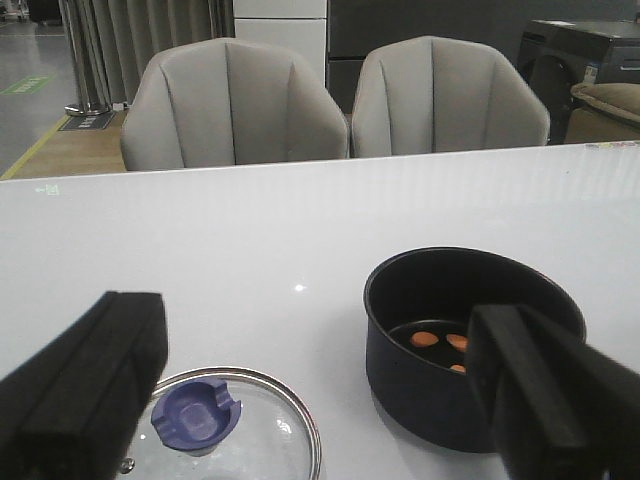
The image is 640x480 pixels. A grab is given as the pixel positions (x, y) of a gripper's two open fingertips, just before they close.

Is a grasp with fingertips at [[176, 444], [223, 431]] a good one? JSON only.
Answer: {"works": false, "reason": "too_narrow"}

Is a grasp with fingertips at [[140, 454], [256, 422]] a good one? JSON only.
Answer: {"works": true}

